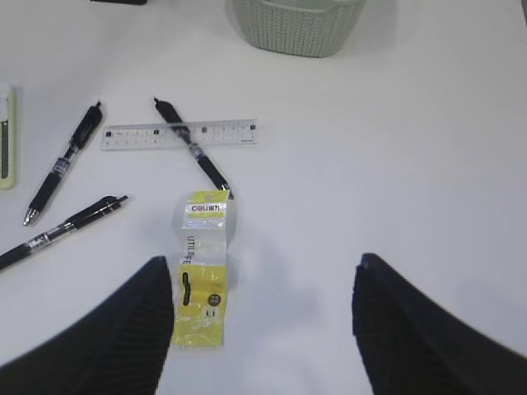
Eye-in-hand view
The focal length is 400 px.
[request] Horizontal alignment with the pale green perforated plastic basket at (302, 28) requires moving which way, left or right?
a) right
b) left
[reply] a
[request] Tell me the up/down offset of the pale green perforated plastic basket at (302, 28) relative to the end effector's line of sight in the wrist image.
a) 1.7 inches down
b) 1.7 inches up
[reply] b
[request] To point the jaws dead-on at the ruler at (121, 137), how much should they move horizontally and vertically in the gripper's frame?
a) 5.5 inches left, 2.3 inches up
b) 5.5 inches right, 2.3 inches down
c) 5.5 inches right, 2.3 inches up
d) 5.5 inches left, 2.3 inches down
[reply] d
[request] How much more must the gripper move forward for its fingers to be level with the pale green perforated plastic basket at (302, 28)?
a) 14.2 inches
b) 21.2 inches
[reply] a
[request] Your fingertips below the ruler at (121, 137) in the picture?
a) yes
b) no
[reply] a
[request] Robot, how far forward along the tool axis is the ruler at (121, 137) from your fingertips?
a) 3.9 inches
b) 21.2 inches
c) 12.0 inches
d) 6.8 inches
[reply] c
